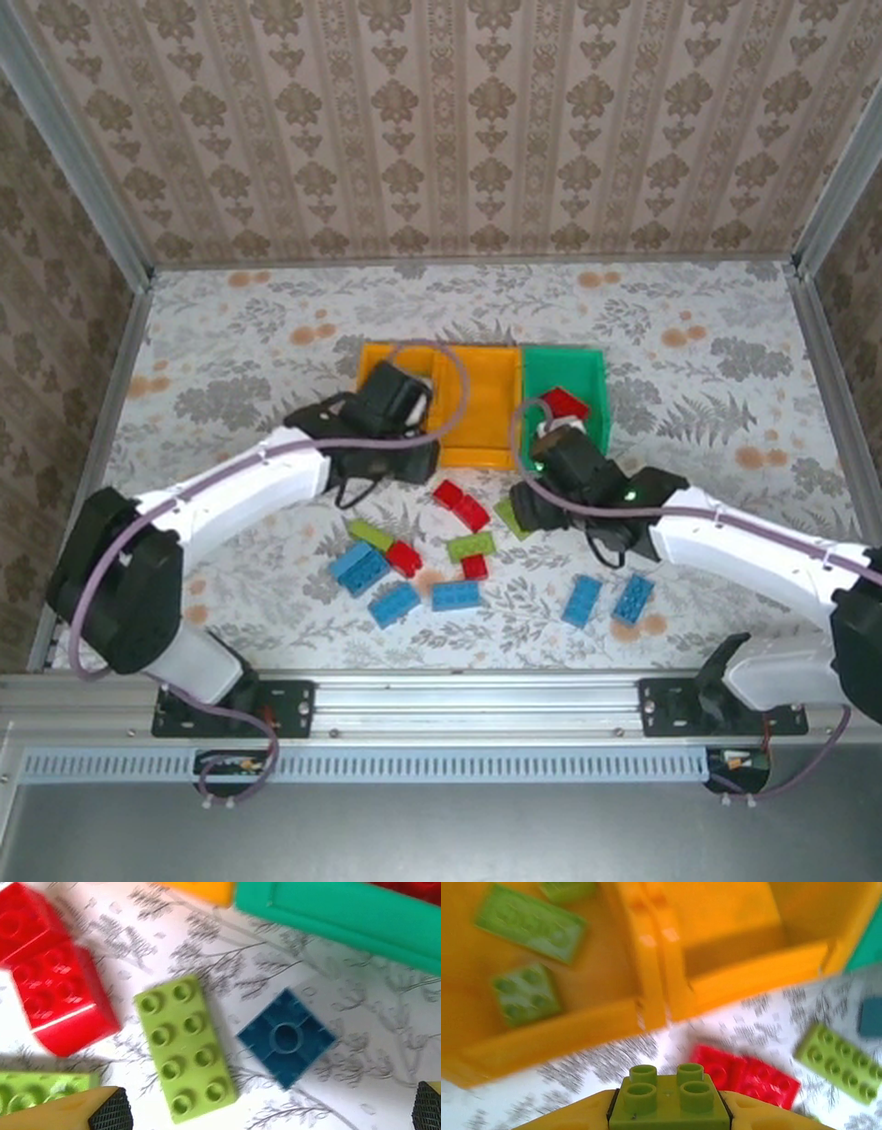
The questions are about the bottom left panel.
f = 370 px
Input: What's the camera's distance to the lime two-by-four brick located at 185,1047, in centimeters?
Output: 17.1cm
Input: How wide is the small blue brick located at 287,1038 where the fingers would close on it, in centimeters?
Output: 3.0cm
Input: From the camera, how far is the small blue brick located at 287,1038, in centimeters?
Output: 15.9cm
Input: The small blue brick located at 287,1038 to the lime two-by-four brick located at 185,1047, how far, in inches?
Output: 1.9in
